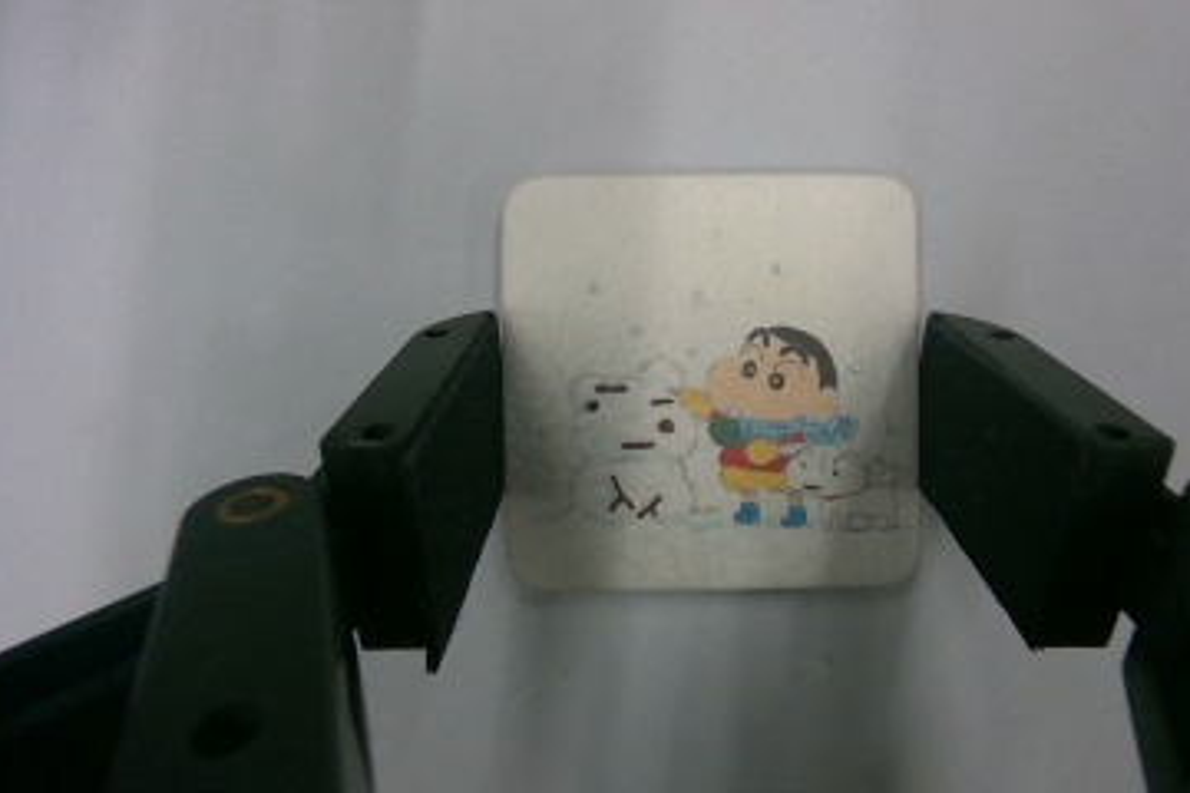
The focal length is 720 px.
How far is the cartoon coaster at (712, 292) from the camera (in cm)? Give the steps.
Actual size ≈ 5.7 cm
Edges: (710, 176), (710, 586)
Apparent size = 586 − 176 = 410 px
Depth = focal length × actual size / apparent size = 720 × 5.7 / 410 = 10.0 cm
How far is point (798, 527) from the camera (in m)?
0.101
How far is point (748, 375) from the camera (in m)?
0.097
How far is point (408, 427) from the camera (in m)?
0.067
